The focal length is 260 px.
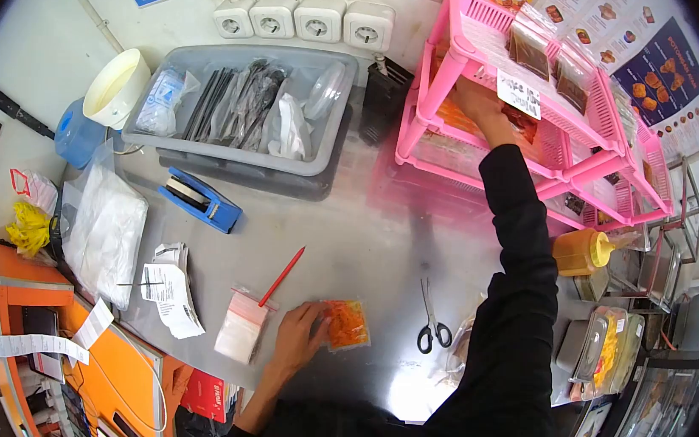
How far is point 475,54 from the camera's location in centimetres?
19.5

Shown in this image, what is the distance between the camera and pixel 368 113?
55.7cm

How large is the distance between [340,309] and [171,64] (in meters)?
0.71

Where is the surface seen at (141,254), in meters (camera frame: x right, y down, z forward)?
(-0.464, 0.078, 0.438)

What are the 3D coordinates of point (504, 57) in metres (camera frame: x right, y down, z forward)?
(0.218, -0.227, 0.266)

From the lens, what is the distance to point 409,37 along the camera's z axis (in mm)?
382

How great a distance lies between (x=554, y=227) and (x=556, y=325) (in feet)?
0.87

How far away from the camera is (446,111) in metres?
0.40

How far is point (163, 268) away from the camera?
0.41 m

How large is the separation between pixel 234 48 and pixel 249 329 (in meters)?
0.61

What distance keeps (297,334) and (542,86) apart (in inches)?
20.53

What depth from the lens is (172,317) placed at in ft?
1.32

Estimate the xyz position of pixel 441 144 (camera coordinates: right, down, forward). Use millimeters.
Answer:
(199, -160, 523)

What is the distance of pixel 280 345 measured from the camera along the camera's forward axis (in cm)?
36.3

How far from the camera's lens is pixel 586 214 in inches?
19.90

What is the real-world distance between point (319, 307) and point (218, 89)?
51.2 centimetres

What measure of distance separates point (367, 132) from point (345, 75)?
198 mm

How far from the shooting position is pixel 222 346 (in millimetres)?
409
